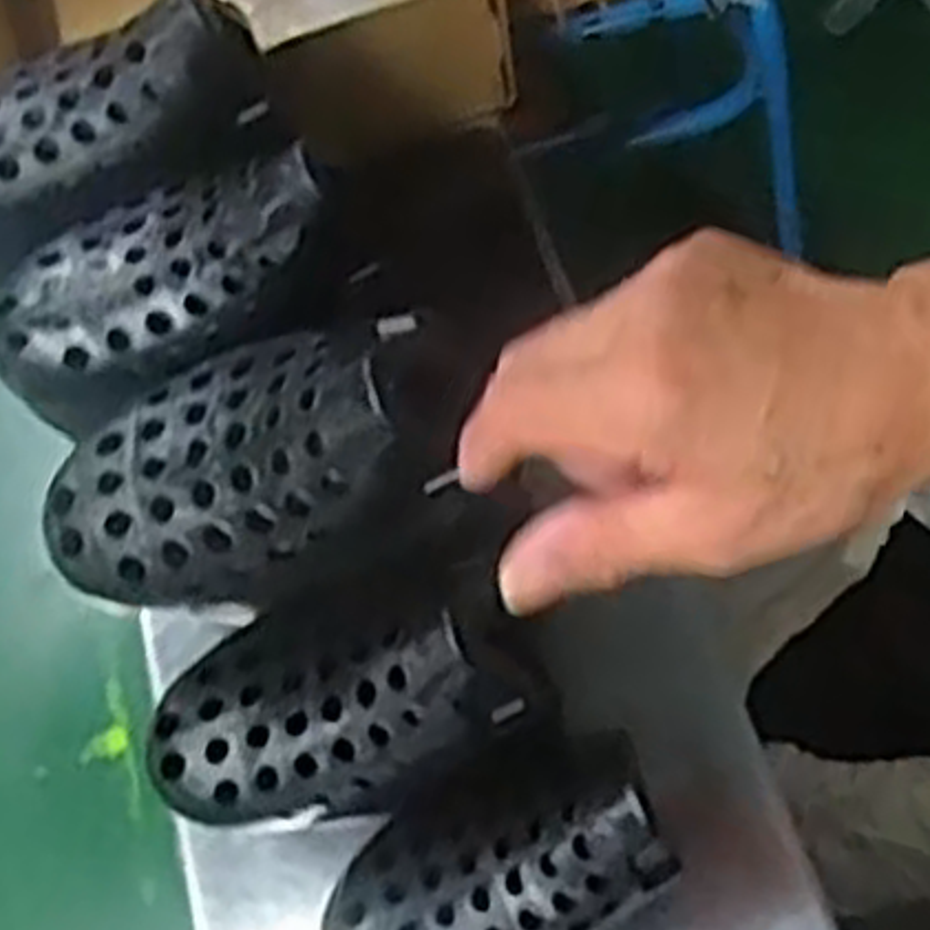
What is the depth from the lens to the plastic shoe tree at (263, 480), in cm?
48.1
